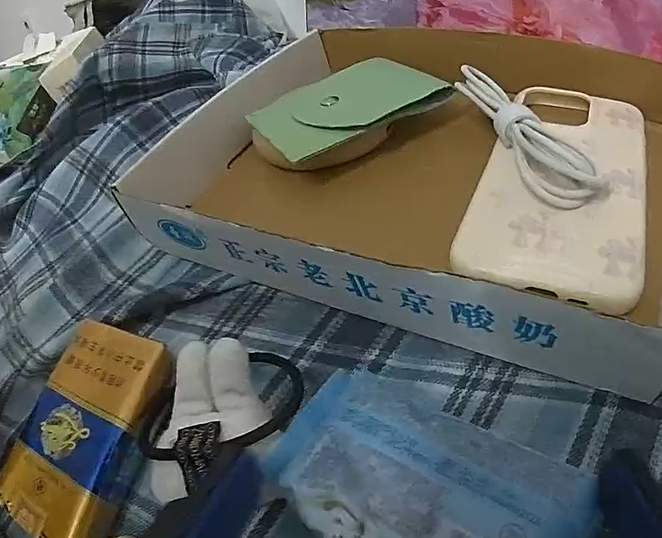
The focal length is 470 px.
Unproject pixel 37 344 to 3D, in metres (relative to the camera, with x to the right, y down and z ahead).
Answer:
(-0.155, 0.033, 0.209)

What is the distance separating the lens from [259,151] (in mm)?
258

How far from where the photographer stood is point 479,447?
10.0 centimetres

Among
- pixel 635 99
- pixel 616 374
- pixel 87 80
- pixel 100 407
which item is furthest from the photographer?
pixel 87 80

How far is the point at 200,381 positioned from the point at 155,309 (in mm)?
79

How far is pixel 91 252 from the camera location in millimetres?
255

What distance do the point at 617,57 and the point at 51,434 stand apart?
31.2 centimetres

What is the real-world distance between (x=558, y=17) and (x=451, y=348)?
0.23m

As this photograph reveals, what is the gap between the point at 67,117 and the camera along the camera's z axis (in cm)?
35.0

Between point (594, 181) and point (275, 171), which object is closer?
point (594, 181)

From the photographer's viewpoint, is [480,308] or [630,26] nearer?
[480,308]

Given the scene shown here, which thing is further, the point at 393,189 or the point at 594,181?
the point at 393,189

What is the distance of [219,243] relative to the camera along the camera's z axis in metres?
0.18

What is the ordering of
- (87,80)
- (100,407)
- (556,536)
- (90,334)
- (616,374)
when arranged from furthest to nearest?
(87,80), (90,334), (100,407), (616,374), (556,536)

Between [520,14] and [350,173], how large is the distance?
0.16 metres

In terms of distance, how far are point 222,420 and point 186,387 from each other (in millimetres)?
17

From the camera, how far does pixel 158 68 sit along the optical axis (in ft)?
1.24

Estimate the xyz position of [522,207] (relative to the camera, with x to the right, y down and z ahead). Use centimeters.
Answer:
(7.3, -2.5, 17.3)

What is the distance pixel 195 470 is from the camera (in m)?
0.12

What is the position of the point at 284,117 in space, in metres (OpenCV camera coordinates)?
(-0.027, -0.081, 0.244)

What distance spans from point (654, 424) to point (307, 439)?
103mm

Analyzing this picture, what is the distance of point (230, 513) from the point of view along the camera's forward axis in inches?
3.47

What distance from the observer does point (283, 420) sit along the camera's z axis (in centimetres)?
13.0
